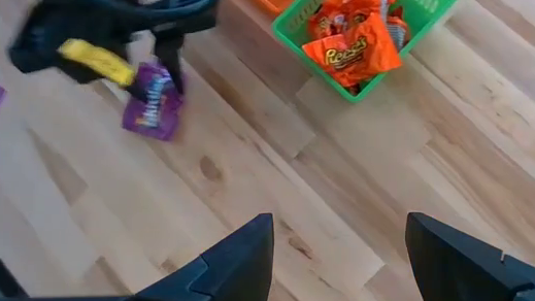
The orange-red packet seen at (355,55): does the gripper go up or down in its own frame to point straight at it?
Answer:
Up.
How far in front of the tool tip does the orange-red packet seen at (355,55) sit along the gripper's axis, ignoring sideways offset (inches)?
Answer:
9.0 inches.
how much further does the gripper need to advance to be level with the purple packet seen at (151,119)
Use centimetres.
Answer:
27.6 centimetres.
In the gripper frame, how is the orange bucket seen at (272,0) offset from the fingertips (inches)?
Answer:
Left by 2.4 inches, then up by 4.1 inches, then forward by 13.0 inches.
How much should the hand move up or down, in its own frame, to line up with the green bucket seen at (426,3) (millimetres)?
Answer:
Up by 97 millimetres.
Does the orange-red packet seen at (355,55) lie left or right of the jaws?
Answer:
Right.
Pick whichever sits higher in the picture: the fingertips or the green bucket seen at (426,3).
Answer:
The green bucket seen at (426,3).
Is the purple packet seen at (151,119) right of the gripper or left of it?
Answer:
Left.
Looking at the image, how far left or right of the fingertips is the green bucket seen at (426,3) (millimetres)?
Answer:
Right by 104 millimetres.
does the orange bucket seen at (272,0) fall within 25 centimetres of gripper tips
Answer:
No.
